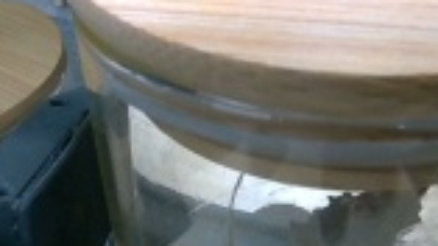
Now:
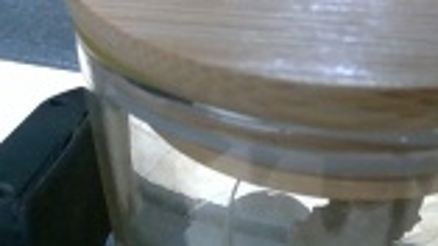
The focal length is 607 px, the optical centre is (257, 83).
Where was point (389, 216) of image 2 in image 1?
on the gripper
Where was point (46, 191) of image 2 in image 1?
on the gripper
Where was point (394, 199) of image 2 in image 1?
on the gripper
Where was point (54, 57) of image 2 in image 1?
hidden
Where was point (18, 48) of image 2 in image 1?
hidden
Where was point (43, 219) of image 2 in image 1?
on the gripper
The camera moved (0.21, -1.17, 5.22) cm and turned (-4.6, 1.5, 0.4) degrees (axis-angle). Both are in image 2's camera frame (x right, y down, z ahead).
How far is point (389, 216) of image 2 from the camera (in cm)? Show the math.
Same point in image 1: it moves with the camera, so can't triangulate
Estimated depth ~ 5.4 cm
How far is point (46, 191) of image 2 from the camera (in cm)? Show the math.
Same point in image 1: it moves with the camera, so can't triangulate
Estimated depth ~ 7.2 cm
